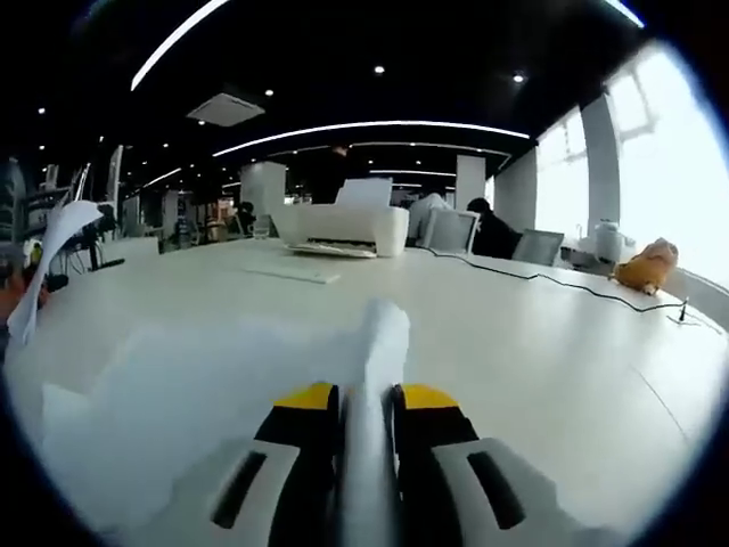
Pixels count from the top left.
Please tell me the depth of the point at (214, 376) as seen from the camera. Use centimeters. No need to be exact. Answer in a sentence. From the viewpoint of this photo, the point at (214, 376) is 15cm away.
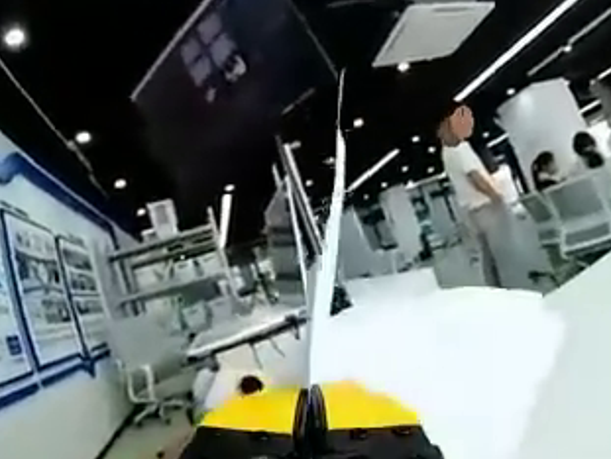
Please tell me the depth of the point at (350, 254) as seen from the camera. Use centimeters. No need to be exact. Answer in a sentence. From the viewpoint of this photo, the point at (350, 254) is 400cm away.
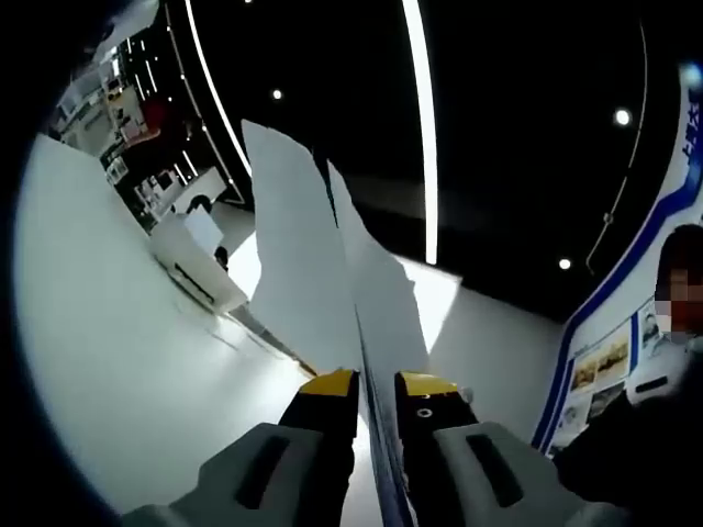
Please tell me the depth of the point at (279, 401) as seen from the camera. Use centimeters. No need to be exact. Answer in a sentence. From the viewpoint of this photo, the point at (279, 401) is 35cm away.
